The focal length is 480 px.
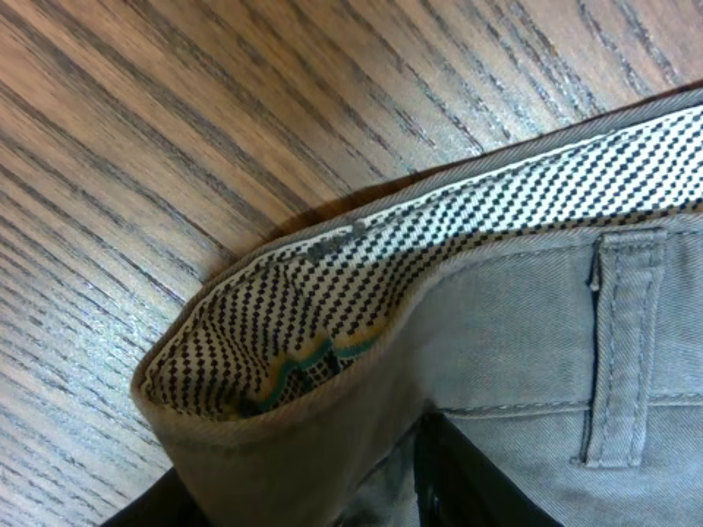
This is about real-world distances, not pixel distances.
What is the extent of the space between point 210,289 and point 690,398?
99mm

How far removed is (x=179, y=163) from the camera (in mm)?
79

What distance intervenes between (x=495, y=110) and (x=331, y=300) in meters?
0.042

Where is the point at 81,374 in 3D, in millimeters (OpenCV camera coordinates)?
(-53, 22, 92)

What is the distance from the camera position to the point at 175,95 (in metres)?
0.075

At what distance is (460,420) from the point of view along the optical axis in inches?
3.82

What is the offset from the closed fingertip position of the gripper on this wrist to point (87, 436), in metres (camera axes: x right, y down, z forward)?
(-0.052, 0.002, 0.002)

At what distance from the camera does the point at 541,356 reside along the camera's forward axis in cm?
9.3

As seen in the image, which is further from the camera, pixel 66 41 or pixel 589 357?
pixel 589 357

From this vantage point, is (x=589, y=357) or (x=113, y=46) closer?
(x=113, y=46)

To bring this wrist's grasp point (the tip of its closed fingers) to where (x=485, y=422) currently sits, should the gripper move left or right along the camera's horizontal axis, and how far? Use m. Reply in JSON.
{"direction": "right", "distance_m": 0.030}

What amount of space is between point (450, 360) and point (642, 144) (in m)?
0.050

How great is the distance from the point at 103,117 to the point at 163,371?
0.044 metres

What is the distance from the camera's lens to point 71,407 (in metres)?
0.094

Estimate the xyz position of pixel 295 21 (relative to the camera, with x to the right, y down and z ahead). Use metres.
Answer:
(-0.009, -0.037, 0.072)

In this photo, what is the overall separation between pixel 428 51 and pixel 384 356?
0.169ft

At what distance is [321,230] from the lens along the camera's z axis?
0.266 feet

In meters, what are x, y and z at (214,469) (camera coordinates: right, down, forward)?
(-0.019, 0.029, 0.067)

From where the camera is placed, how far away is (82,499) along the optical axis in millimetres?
103

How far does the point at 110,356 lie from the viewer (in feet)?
0.298

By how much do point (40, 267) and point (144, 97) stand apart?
1.45 inches

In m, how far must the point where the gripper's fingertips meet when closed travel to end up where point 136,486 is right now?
0.047

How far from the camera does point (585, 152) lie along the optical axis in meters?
0.079

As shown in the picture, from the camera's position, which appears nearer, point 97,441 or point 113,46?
point 113,46
